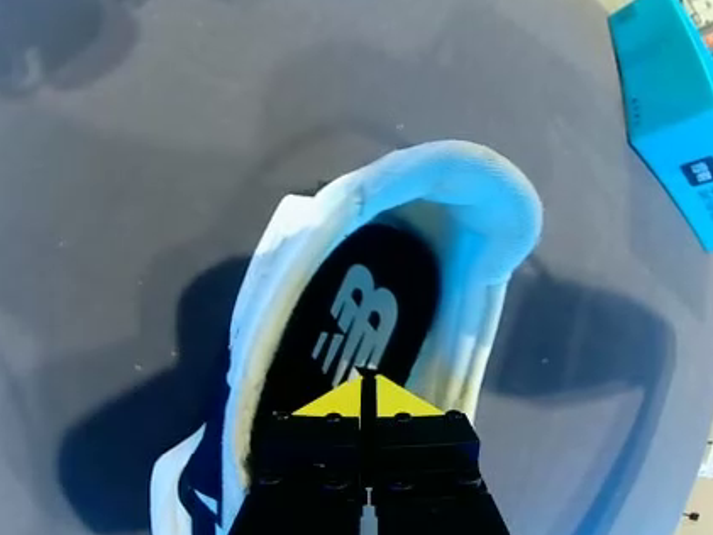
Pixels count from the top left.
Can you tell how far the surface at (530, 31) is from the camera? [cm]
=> 27.8cm
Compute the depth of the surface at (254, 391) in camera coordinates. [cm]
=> 9.1cm
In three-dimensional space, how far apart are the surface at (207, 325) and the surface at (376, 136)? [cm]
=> 14.4cm
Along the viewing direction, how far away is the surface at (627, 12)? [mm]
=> 333mm
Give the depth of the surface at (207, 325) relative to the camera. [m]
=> 0.164m
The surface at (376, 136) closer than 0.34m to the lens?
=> yes
